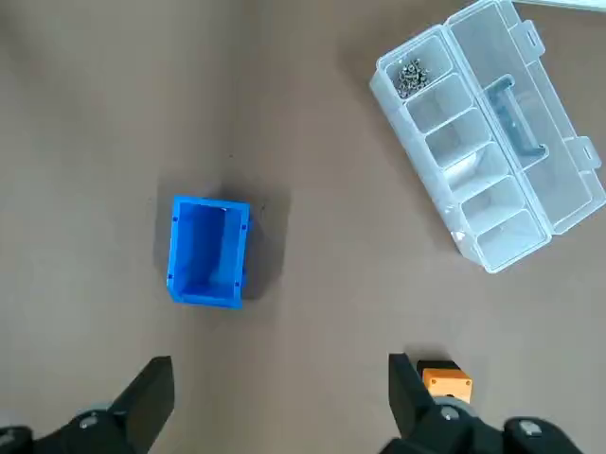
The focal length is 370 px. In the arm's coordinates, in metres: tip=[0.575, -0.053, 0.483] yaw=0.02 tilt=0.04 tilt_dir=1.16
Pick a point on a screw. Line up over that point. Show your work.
Screw: at (531, 427)
Spot straight below the gripper: (295, 238)
Gap right in the picture: about 0.063 m
Gap up in the picture: about 0.012 m (as if seen from straight overhead; perspective puts the point's pixel below the landing spot)
Picture right, in the arm's axes = (cos(yaw), sin(yaw)) = (cos(0.02), sin(0.02)) = (1.000, 0.020)
Picture up, in the arm's axes = (-sin(yaw), cos(yaw)) = (-0.020, 1.000)
Move = gap right * picture right + gap up * picture up = 0.063 * (1.000, 0.020) + 0.012 * (-0.020, 1.000) = (0.063, 0.013) m
Goal = tip + move = (0.575, -0.053) + (0.063, 0.013) = (0.638, -0.040) m
Length of the move = sqrt(0.063^2 + 0.013^2) = 0.064 m
Lined up to begin with (within 0.02 m)? 0.064 >= 0.02, so no
